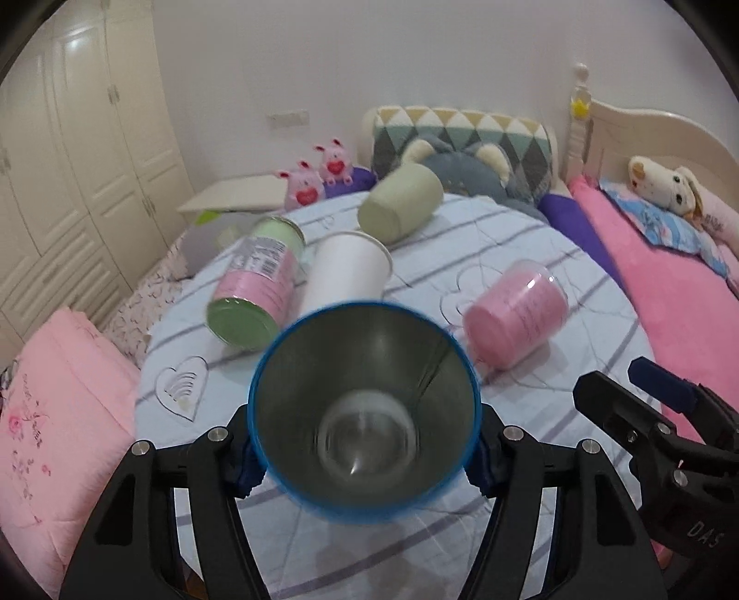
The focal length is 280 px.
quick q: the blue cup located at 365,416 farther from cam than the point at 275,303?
No.
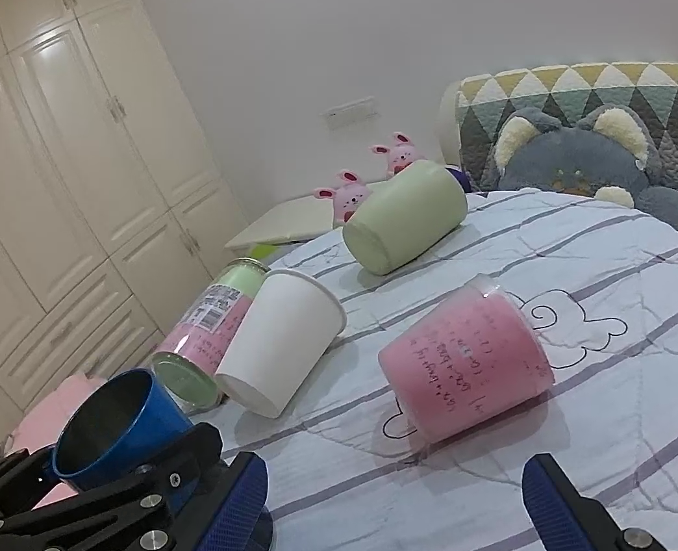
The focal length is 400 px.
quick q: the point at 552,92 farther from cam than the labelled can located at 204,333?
Yes.
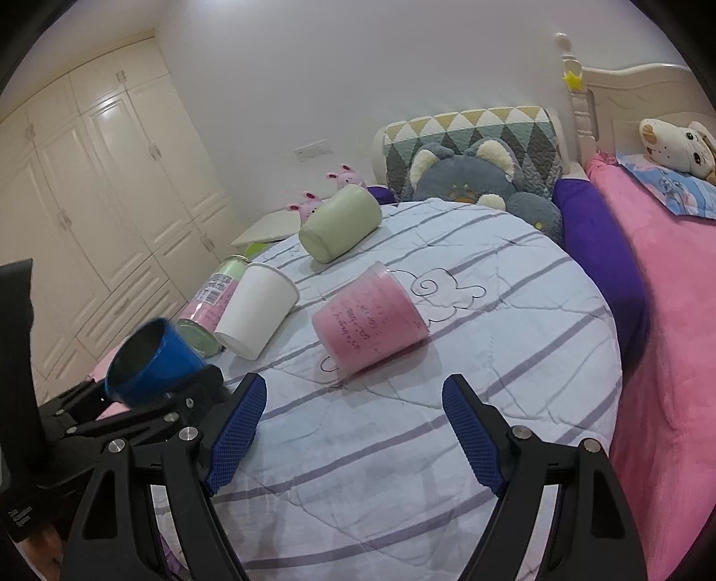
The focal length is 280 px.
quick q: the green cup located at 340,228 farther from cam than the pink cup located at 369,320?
Yes.
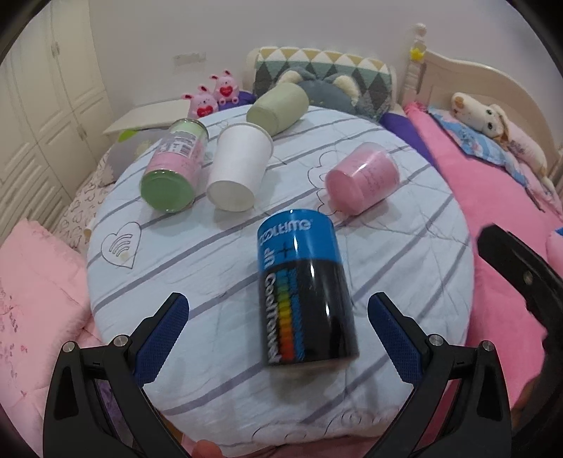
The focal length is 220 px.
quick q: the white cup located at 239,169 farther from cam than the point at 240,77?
No.
